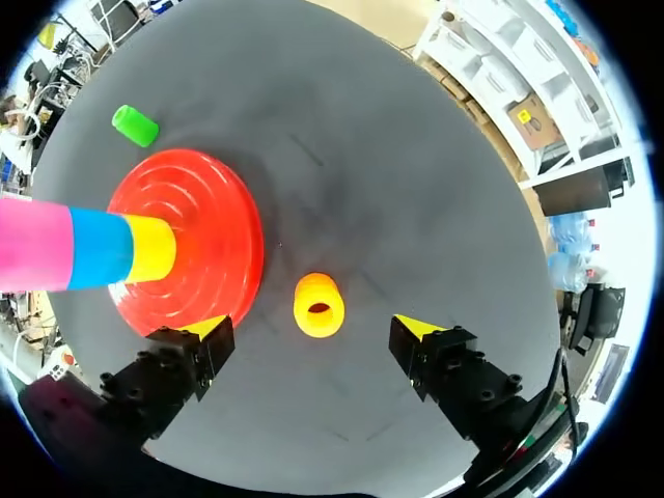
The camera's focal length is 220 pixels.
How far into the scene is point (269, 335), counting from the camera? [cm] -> The depth is 16.3 cm.
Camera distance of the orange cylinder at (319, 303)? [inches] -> Somewhere near 4.7 in.
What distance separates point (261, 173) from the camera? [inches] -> Depth: 6.6 in.
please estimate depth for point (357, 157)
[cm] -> Its depth is about 17.0 cm.
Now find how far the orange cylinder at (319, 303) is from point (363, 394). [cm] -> Straight line: 12.3 cm.
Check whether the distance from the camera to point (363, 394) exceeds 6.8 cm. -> yes
